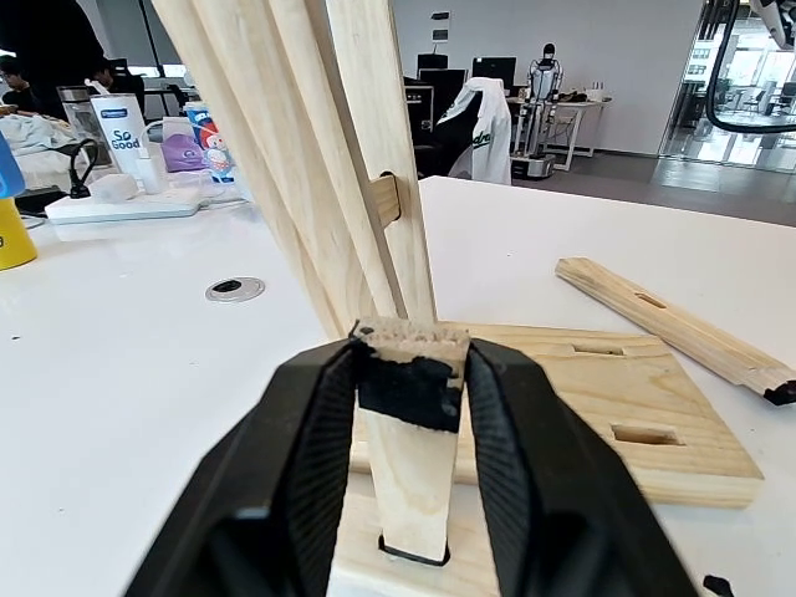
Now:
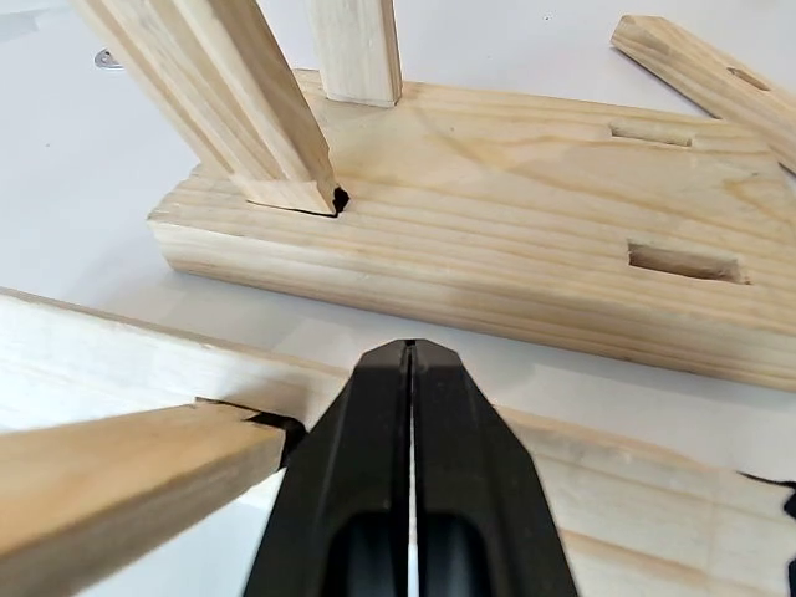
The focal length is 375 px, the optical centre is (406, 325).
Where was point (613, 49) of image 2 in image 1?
[557, 276]
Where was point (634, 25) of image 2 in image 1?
[569, 265]
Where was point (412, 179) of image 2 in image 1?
hidden
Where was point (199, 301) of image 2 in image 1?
hidden
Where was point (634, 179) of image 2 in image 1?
[599, 380]
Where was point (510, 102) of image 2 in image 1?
[509, 330]
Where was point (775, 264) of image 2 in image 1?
[695, 431]
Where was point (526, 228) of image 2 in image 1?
hidden
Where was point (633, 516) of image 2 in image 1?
out of view
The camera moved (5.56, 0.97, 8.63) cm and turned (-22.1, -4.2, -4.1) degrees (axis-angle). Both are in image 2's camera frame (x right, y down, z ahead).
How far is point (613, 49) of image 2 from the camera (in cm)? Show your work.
In image 1: (557, 276)
Lens distortion: small
Without the rotation = (557, 276) rotated by (22.1, 4.2, 4.1) degrees = (623, 122)
Shift in y = 122 - 49 = 73 px
Pixels from centre = 122 - 325 = -203 px
Depth = (focal length * move down - pixels from centre * move ahead) / shift = (375 * 0.97 - (-203) * 8.63) / 73 = (363.75 - (-1751.89)) / 73 = 2115.64 / 73 = 29.0 cm
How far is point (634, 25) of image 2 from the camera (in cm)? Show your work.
In image 1: (569, 265)
Lens distortion: small
Without the rotation = (569, 265) rotated by (22.1, 4.2, 4.1) degrees = (641, 108)
Shift in y = 108 - 25 = 83 px
Pixels from centre = 108 - 325 = -217 px
Depth = (focal length * move down - pixels from centre * move ahead) / shift = (375 * 0.97 - (-217) * 8.63) / 83 = (363.75 - (-1872.71)) / 83 = 2236.46 / 83 = 26.9 cm
